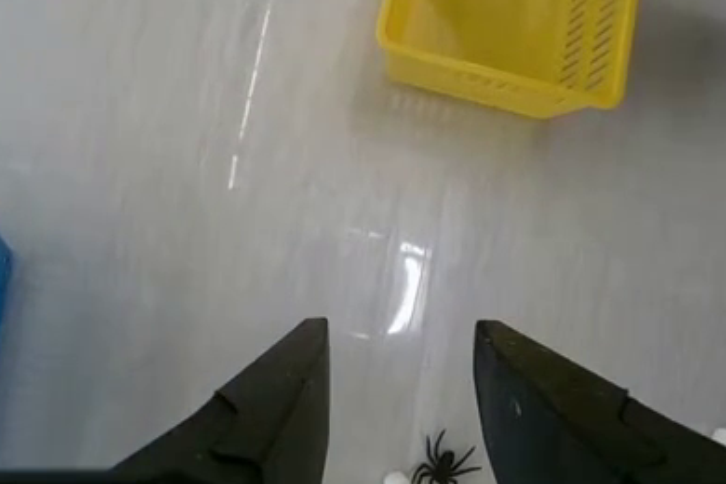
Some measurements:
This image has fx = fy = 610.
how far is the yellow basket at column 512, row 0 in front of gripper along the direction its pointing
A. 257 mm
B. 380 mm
A

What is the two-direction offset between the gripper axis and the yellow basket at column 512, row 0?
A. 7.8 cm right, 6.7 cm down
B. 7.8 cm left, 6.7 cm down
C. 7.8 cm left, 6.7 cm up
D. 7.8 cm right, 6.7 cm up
D

